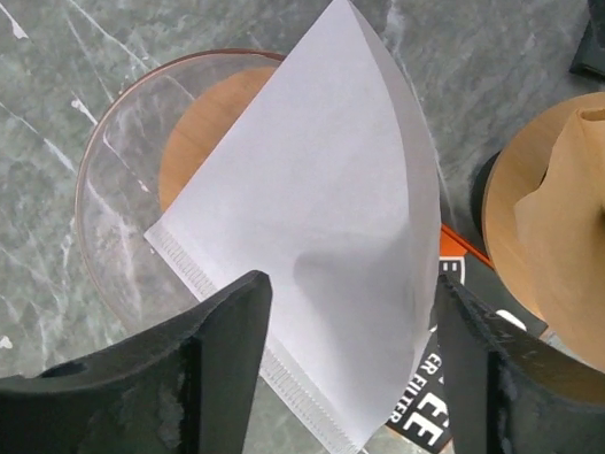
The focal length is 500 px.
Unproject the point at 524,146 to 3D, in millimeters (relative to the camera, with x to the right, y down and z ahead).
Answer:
(107, -39, 226)

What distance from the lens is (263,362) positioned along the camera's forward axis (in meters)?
0.181

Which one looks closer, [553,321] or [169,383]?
[169,383]

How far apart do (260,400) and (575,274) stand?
0.986 ft

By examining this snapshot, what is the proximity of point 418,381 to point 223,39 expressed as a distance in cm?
29.3

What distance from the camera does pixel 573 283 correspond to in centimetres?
17.4

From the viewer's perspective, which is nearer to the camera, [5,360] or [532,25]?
[532,25]

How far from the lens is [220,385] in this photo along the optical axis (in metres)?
0.104

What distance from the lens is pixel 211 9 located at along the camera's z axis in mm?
392

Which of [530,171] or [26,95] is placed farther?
[26,95]

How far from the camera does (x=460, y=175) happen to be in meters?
0.370

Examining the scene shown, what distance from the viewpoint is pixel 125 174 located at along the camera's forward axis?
408 millimetres

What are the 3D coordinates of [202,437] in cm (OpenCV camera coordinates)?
(-1.8, 3.8, 9.3)

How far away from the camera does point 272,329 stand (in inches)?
7.12

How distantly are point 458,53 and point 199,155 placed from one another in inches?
8.72

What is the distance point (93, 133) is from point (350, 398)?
0.328 metres

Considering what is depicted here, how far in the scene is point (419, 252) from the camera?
14.2cm
